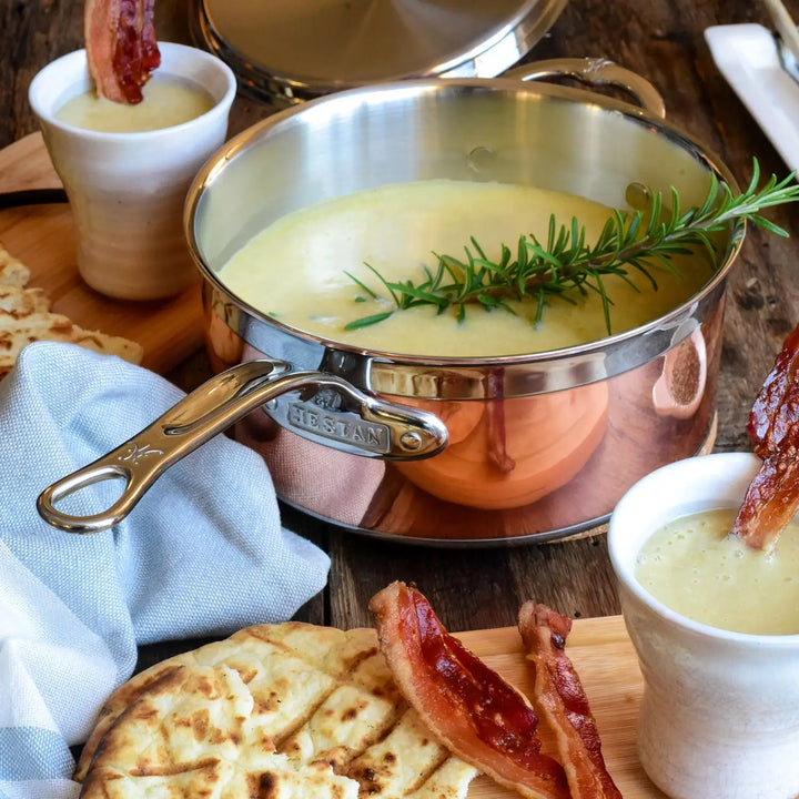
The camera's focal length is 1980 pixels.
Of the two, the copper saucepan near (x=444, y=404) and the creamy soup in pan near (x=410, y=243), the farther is the creamy soup in pan.
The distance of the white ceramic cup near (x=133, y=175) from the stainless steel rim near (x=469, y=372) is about 24.1 centimetres.
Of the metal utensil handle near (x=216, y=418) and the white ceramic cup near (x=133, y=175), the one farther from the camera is the white ceramic cup.
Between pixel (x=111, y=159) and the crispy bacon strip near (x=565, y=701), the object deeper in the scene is pixel (x=111, y=159).
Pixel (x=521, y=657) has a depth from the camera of 76.1 centimetres.
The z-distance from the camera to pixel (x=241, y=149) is 88.7 centimetres.
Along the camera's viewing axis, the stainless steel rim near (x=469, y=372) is 74.1 centimetres out.
